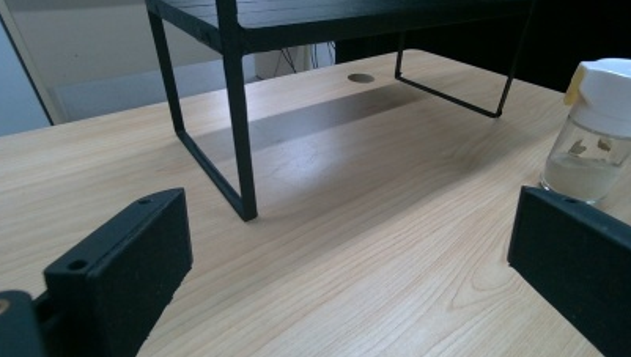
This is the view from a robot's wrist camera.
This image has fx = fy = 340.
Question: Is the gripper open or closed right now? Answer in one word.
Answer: Open

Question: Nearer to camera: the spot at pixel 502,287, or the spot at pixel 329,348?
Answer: spot at pixel 329,348

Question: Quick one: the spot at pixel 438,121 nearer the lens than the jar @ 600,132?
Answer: nope

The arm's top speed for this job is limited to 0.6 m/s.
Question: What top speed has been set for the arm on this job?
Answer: The arm's top speed is set to 0.6 m/s.

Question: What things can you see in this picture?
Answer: A black metal stand, a clear container with a white lid, and two dark gripper fingers are in view at a light wooden table.

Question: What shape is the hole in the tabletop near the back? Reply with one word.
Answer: Round

